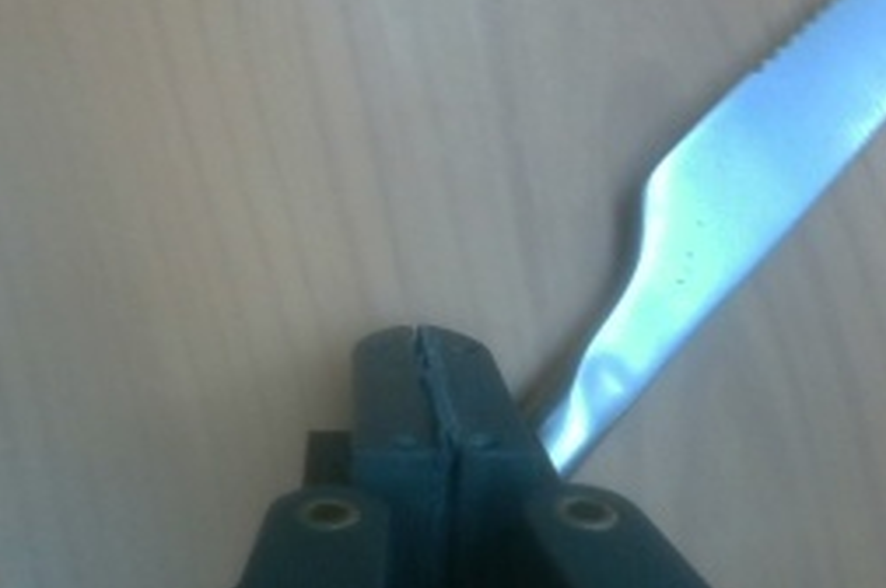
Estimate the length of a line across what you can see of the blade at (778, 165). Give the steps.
Actual size ≈ 2.2 cm
Endpoints: (713, 107), (815, 198)
Size in pixels = √((815 - 713)² + (198 - 107)²) = 137 px
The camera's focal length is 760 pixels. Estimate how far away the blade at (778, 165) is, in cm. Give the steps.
Depth = focal length × actual size / size in pixels = 760 × 2.2 / 137 = 12.2 cm
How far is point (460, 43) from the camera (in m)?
0.12
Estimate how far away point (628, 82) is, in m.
0.12
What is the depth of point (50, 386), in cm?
11.2
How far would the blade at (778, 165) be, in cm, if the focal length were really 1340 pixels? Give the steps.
Depth = focal length × actual size / size in pixels = 1340 × 2.2 / 137 = 21.5 cm
